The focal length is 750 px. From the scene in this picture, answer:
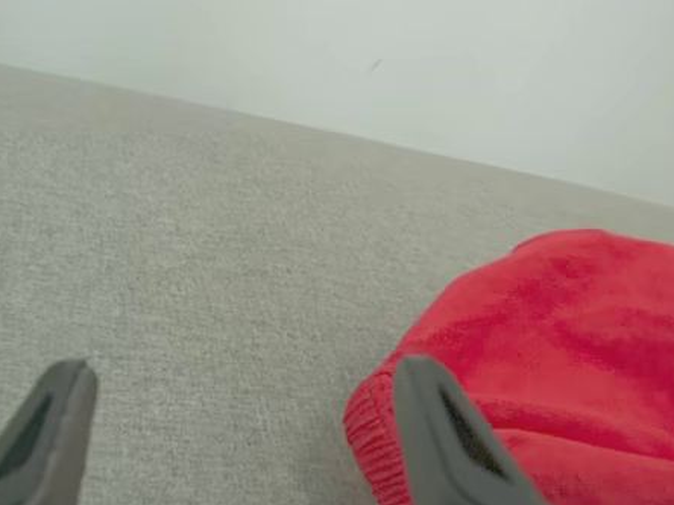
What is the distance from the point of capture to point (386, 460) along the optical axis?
0.627 ft

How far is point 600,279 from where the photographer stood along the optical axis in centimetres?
24.7

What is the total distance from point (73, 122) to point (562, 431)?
0.850 feet

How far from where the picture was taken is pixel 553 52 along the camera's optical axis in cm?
73.2

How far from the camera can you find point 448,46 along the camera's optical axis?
69.9 cm

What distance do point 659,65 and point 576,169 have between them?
12.2 centimetres

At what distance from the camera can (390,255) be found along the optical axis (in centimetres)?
33.3

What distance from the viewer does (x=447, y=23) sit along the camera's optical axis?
68.6cm

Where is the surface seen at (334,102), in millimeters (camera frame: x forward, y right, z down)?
(697, -3, -138)

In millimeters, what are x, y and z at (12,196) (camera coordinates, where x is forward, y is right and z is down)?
(271, -123, -22)

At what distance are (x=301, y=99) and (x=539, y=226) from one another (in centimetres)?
31.7

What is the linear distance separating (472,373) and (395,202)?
7.40 inches

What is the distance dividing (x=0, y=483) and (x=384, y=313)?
224mm

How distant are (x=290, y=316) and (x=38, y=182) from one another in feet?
0.38

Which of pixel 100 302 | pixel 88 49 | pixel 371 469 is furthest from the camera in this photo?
pixel 88 49

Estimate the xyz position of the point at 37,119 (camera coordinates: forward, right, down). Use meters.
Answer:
(0.338, -0.141, -0.063)

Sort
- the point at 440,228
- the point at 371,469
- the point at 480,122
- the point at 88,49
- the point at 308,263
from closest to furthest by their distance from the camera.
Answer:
the point at 371,469 < the point at 308,263 < the point at 440,228 < the point at 88,49 < the point at 480,122

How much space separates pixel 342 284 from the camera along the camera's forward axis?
29.8 centimetres

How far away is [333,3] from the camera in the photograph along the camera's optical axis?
64.5cm

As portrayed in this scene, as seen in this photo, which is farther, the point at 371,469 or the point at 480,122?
the point at 480,122

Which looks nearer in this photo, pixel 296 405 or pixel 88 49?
pixel 296 405

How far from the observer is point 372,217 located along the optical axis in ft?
1.18

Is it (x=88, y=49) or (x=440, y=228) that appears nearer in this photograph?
(x=440, y=228)
